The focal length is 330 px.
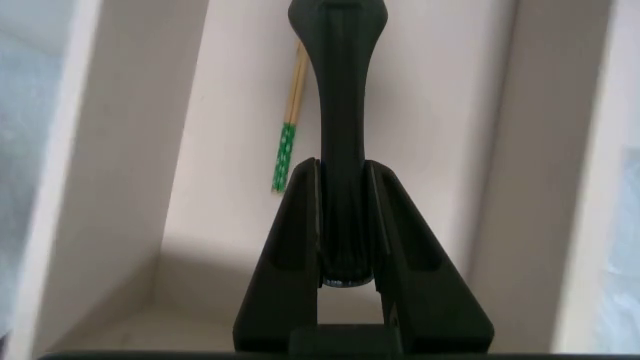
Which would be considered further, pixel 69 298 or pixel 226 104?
pixel 226 104

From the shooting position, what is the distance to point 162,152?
0.34m

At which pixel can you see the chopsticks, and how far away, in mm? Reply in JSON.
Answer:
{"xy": [288, 126], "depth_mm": 350}

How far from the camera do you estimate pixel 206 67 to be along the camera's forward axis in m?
0.36

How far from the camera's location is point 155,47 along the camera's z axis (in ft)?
0.97

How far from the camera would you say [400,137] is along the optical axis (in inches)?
13.60

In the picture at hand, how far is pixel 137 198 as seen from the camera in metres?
0.31

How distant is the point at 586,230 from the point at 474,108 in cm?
19.3

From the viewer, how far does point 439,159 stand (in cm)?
34.2

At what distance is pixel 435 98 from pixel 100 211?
1.092ft

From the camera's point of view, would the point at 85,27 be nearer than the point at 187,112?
Yes

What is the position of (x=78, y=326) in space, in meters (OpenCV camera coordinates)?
(-0.201, 0.122, 0.271)

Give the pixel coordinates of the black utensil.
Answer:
(340, 81)

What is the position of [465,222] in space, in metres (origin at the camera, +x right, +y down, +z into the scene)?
(0.151, 0.043, 0.334)

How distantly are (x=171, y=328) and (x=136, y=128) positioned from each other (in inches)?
7.64

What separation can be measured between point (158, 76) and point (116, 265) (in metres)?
0.18

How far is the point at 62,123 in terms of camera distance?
0.23 m

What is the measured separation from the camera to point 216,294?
35.7 centimetres
